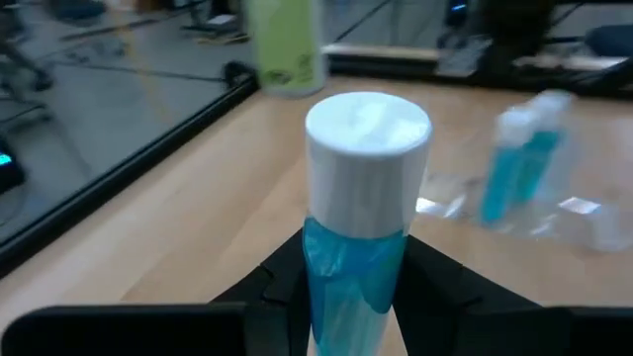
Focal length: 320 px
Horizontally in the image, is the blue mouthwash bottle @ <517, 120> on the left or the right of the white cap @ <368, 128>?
right
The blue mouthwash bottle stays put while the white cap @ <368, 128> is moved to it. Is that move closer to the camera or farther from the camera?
farther
